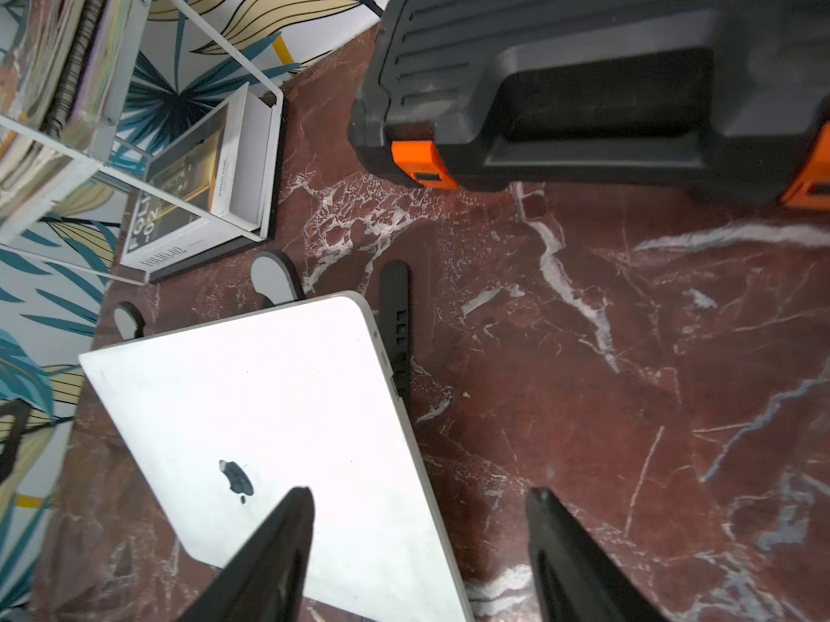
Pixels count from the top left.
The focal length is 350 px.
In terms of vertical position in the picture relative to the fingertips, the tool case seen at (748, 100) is further up.
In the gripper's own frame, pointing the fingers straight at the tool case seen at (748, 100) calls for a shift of 138 millimeters to the right and 94 millimeters up.
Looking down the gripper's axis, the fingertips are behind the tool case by 106 millimeters.
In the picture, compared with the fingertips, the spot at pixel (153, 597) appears lower.
